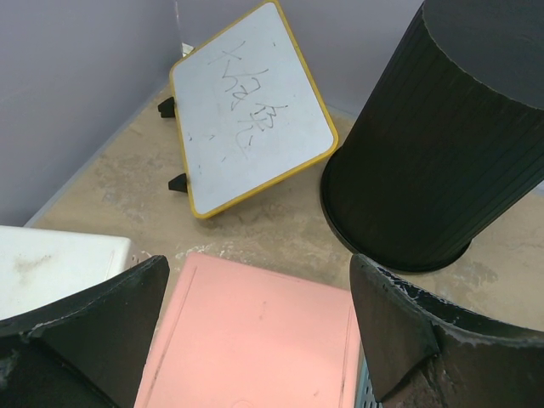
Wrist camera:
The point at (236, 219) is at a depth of 46 centimetres.
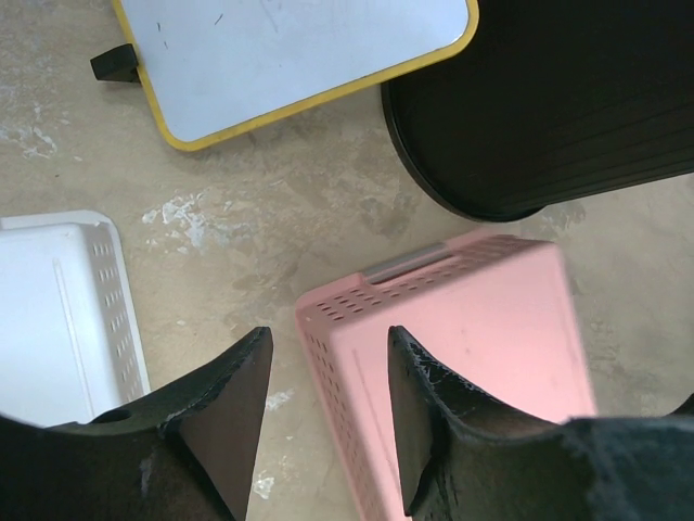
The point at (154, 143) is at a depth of 30 centimetres.
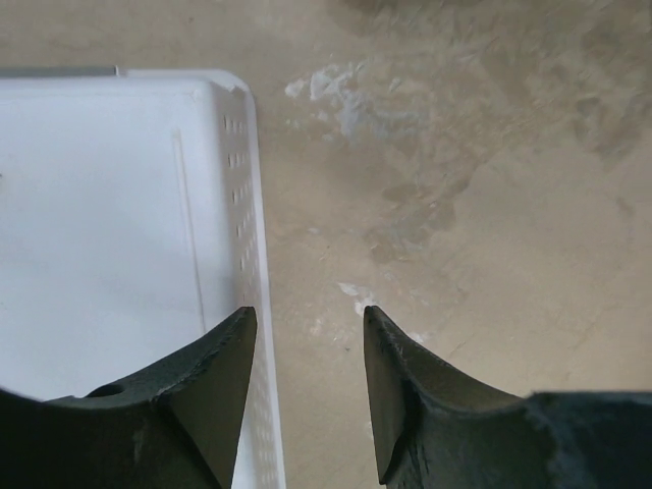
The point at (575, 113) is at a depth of 23 centimetres.
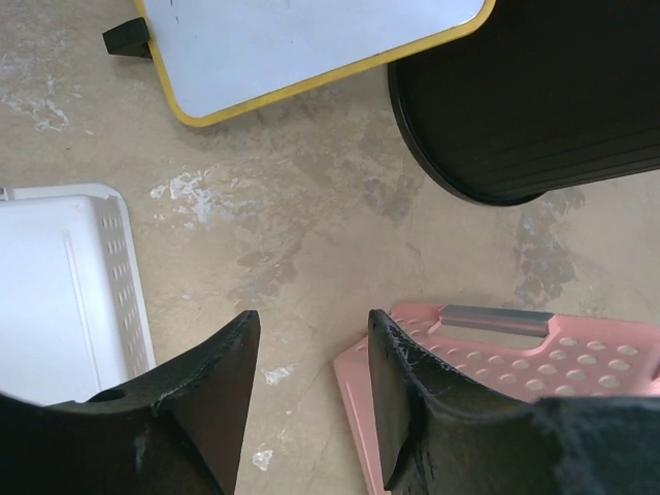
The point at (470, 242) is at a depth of 39 centimetres.
